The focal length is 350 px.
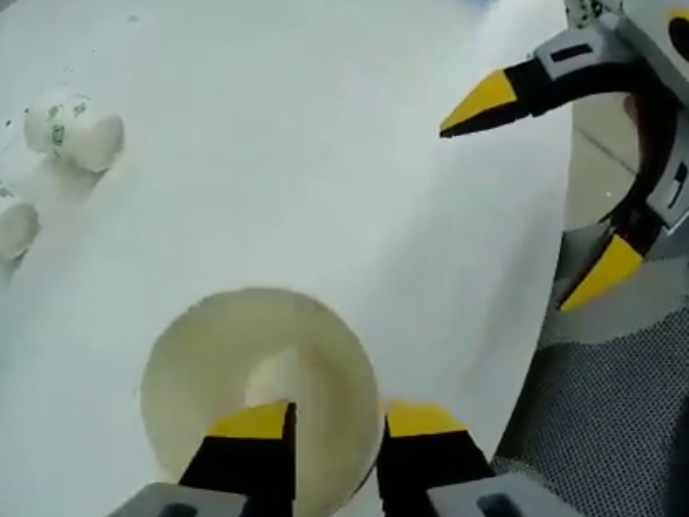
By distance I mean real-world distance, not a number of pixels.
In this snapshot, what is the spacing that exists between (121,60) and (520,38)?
600mm

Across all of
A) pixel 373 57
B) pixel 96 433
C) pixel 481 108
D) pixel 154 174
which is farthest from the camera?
pixel 373 57

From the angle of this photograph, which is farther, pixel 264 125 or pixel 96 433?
pixel 264 125

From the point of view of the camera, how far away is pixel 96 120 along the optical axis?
21.9cm

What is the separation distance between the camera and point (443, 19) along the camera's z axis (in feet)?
1.39

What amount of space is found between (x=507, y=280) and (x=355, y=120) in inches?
7.95

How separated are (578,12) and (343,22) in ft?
13.59

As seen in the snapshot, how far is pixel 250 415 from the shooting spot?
0.10 m

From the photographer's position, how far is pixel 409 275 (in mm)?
266

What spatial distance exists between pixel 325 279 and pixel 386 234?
61 mm

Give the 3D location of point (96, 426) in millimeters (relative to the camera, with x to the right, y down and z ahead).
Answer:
(-178, 127, 187)

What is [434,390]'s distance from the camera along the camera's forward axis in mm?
237

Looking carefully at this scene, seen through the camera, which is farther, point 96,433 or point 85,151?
point 85,151

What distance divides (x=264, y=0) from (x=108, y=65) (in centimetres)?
23.2

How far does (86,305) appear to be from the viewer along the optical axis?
216 mm

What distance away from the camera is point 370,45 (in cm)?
36.5

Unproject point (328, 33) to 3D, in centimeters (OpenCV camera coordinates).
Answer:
(-1.7, -27.3, 36.5)

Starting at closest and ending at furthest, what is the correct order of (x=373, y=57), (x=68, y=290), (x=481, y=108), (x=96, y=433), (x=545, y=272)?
(x=481, y=108) → (x=96, y=433) → (x=68, y=290) → (x=545, y=272) → (x=373, y=57)

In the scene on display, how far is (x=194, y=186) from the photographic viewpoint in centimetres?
26.5

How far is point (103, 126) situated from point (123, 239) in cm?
9.9

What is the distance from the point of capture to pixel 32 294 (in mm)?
207

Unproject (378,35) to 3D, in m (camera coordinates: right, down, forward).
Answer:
(0.046, -0.279, 0.377)

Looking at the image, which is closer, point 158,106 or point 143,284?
point 143,284
